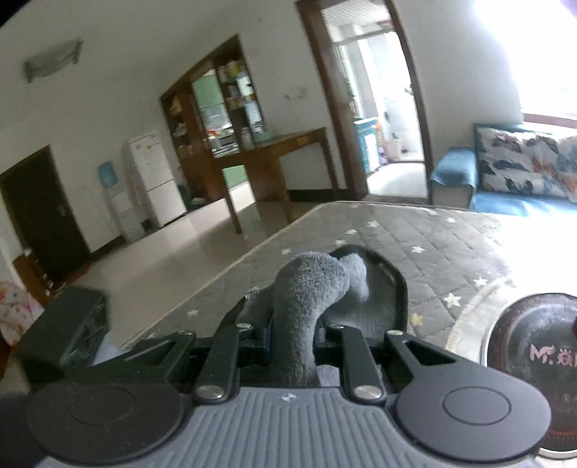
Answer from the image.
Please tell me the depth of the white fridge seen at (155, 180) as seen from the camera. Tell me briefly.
Its depth is about 3.42 metres.
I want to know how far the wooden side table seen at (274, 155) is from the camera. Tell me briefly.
The wooden side table seen at (274, 155) sits about 1.77 metres away.
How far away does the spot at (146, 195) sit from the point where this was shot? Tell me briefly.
Maybe 3.39 metres.
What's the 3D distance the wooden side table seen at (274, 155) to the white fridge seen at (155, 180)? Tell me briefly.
The distance is about 2.47 metres.
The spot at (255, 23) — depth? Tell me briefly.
Approximately 1.93 metres.
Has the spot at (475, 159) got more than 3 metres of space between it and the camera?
no
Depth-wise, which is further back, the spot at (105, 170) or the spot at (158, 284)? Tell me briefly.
The more distant is the spot at (105, 170).
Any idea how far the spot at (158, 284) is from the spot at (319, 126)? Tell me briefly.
I get 1.98 metres.
